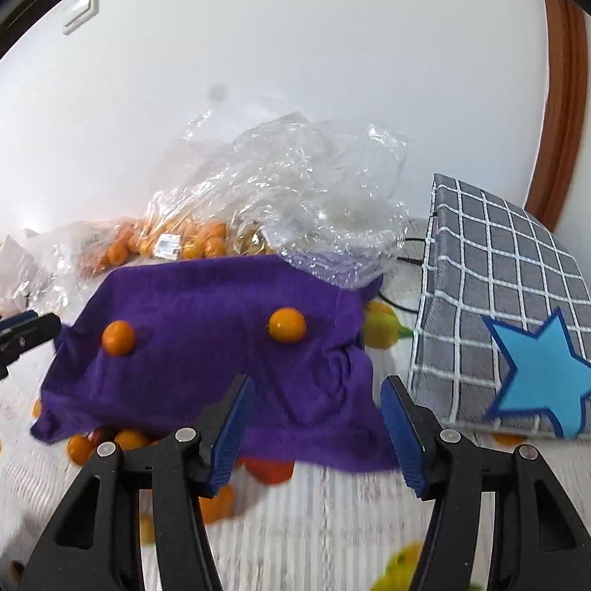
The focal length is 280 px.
I need to know whether the orange at pixel [287, 325] is narrow enough for fingers that open to 1.7 centimetres. Is it?
Options: Yes | No
Answer:
No
Thinking about the purple towel at pixel [198, 317], would the blue star need to go farther away from the camera or closer to the camera to end up in the same spot?
Options: closer | farther
Answer:
farther
Does moving the grey checked cushion at pixel [491, 261] to where the blue star is mean moving it farther from the camera or closer to the camera?
Options: closer | farther
Answer:
closer
Measured against the blue star, does the purple towel at pixel [198, 317] sit left or right in the frame?
Options: right | left
Answer:
left
